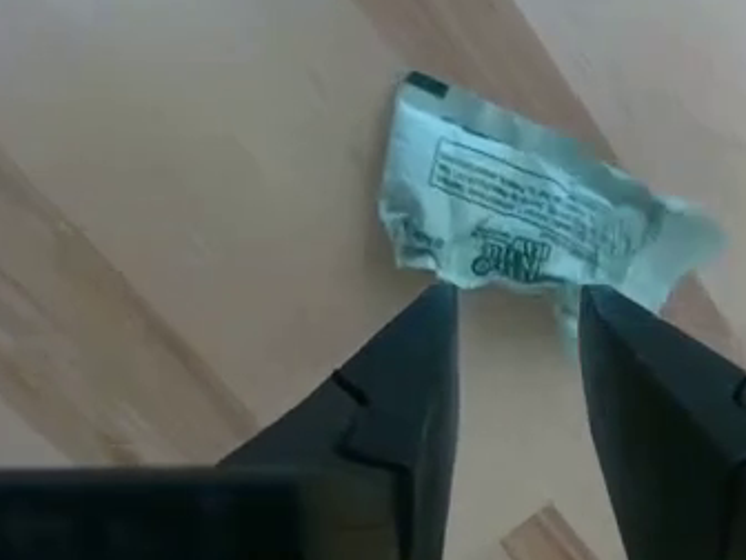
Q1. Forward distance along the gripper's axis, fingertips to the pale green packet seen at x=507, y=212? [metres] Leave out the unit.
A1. 0.011

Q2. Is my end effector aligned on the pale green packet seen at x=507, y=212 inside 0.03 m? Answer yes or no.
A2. yes

